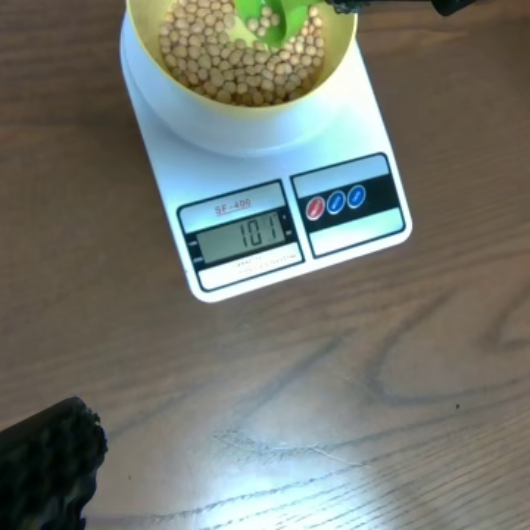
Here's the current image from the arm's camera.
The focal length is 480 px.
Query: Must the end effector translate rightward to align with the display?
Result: No
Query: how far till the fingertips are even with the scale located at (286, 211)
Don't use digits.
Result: Twenty-two centimetres
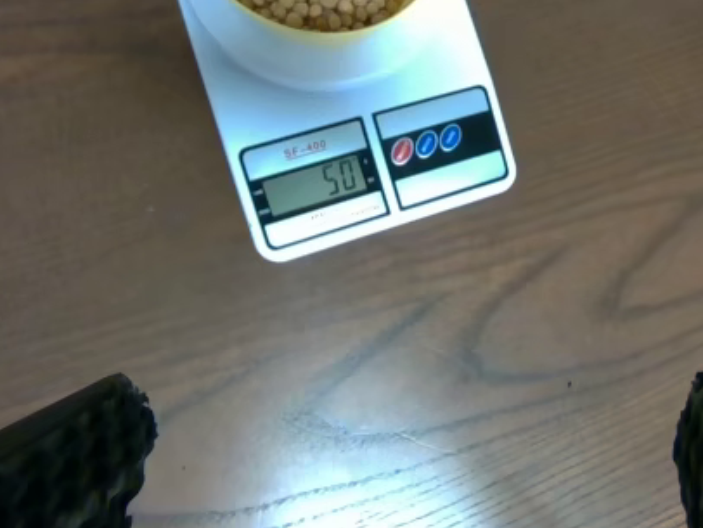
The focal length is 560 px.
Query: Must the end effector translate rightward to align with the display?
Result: No
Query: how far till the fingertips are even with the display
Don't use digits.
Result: Twenty-one centimetres
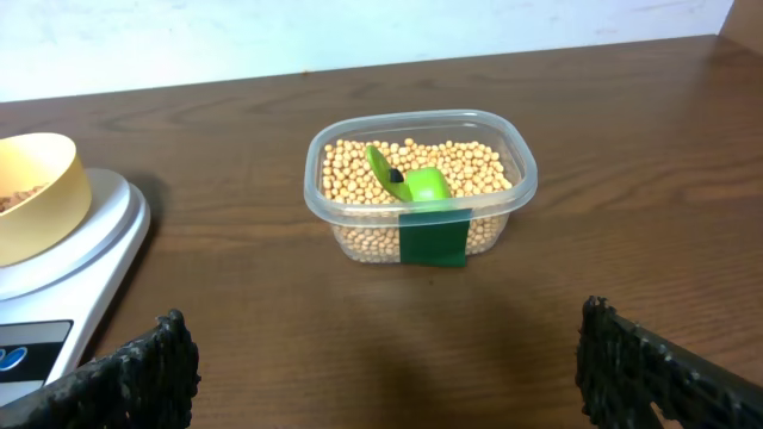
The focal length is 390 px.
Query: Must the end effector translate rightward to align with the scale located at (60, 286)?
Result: No
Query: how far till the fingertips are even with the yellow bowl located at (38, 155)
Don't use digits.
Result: Twenty-three centimetres
